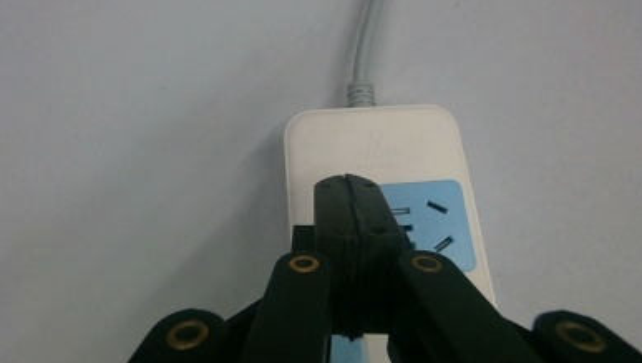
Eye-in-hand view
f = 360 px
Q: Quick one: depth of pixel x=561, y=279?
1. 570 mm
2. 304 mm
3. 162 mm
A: 3
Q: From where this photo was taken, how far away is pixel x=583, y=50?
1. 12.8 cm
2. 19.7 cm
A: 2
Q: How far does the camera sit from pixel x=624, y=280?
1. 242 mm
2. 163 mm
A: 2
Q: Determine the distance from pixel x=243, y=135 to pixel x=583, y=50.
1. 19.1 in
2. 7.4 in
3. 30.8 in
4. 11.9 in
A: 2
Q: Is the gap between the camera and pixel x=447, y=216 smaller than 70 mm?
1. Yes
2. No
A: 2
